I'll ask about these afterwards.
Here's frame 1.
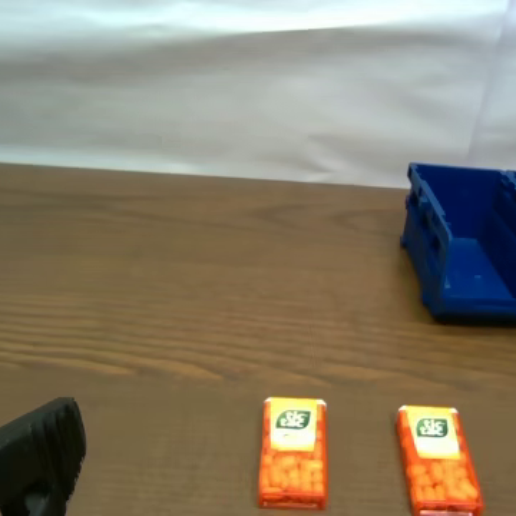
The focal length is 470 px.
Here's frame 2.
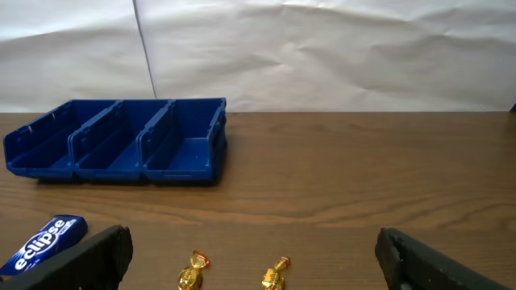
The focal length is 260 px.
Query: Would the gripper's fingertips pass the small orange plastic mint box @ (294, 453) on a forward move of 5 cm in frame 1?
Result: nope
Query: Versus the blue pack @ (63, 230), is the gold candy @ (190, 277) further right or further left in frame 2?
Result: right
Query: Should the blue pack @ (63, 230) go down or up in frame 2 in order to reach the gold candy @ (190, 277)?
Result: down
